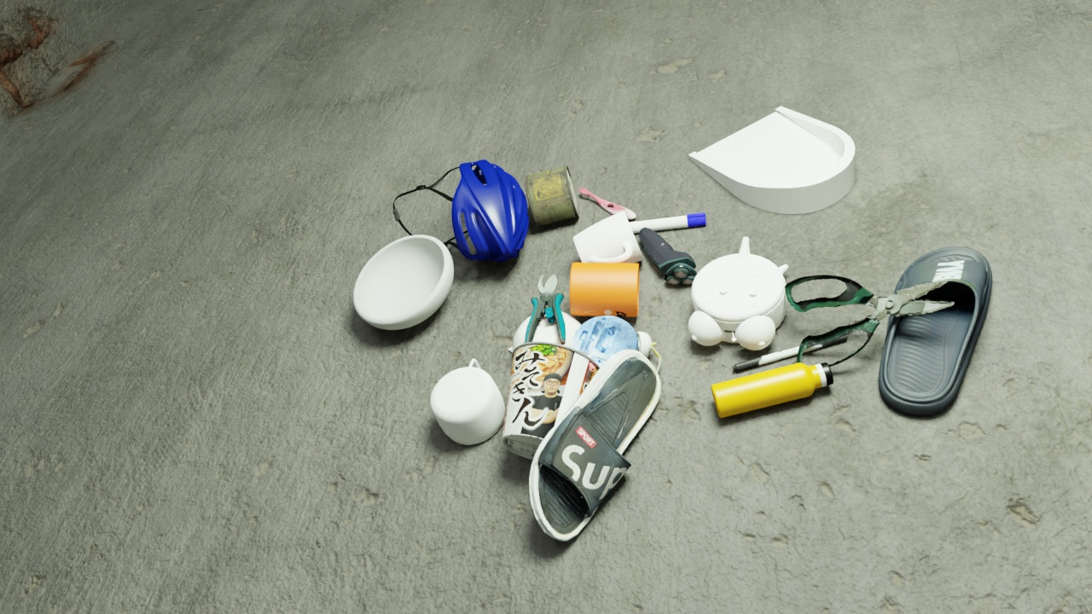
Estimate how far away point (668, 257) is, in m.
1.171
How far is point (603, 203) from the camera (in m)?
1.326
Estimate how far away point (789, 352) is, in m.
1.018
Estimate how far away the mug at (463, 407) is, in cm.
108.4
